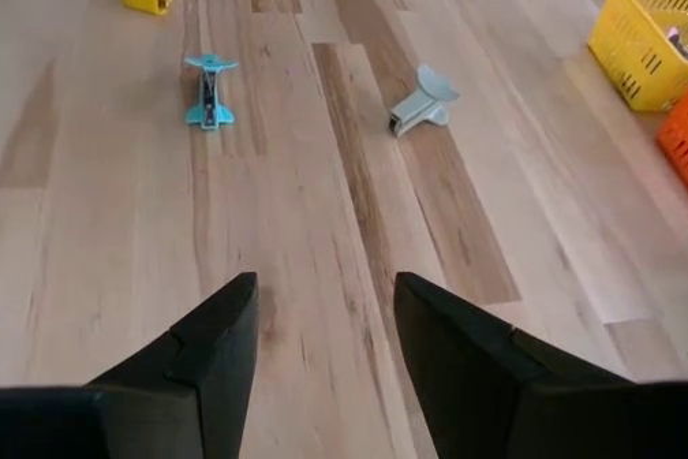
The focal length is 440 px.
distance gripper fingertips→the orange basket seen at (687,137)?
35.5 centimetres
